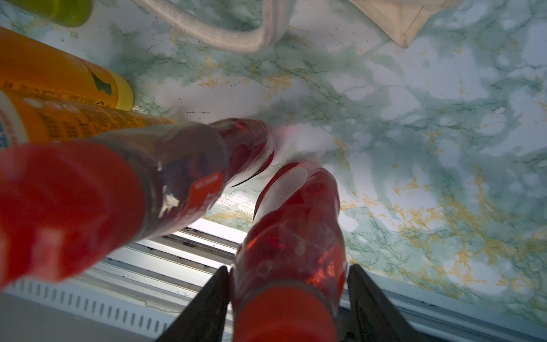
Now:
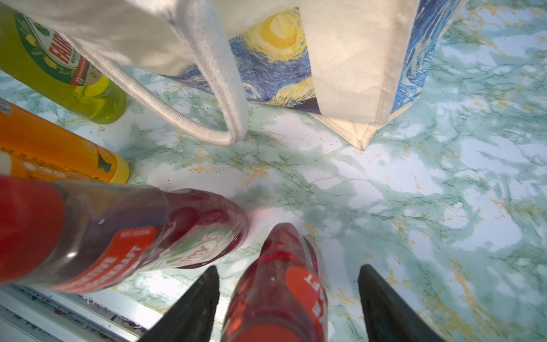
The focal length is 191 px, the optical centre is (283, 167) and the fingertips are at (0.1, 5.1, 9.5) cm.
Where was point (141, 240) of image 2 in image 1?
[212, 187]
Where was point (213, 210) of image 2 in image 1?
[258, 140]
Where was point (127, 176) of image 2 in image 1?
[132, 97]
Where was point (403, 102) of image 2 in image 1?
out of view
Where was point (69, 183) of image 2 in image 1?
[115, 136]
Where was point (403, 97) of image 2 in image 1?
out of view
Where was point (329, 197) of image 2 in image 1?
[361, 108]
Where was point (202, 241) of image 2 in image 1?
[249, 168]
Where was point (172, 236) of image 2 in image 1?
[232, 175]
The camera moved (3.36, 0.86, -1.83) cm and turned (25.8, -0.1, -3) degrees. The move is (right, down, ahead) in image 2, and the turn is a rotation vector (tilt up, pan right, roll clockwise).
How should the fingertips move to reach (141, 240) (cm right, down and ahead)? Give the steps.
Match in image 1: (212, 187)
Lens distortion: small
Corrected for the turn = (212, 187) rotated by (-25.8, 0.1, 3) degrees = (197, 280)
Disparity in x = 197 - 141 = 56 px
Pixels from centre = 197 - 283 = -86 px
Depth = (focal length × move right - pixels from centre × move ahead) / disparity = (191 × 3.36 - (-86) × (-1.83)) / 56 = (641.76 - 157.38) / 56 = 484.38 / 56 = 8.6 cm
Right of the camera ≈ -6.5 cm
Down from the camera ≈ 3.1 cm
Offset = (right, down, depth) - fingertips = (-6.5, 3.1, 8.6) - (0.1, 5.1, 9.5) = (-6.6, -2.0, -0.9) cm
Between the fingers? no
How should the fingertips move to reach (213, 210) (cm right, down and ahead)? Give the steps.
Match in image 1: (258, 140)
Lens distortion: small
Corrected for the turn = (258, 140) rotated by (-25.8, 0.1, 3) degrees = (257, 227)
Disparity in x = 257 - 213 = 44 px
Pixels from centre = 257 - 283 = -26 px
Depth = (focal length × move right - pixels from centre × move ahead) / disparity = (191 × 3.36 - (-26) × (-1.83)) / 44 = (641.76 - 47.58) / 44 = 594.18 / 44 = 13.5 cm
Right of the camera ≈ -5.0 cm
Down from the camera ≈ 2.8 cm
Offset = (right, down, depth) - fingertips = (-5.0, 2.8, 13.5) - (0.1, 5.1, 9.5) = (-5.1, -2.3, 4.0) cm
Between the fingers? no
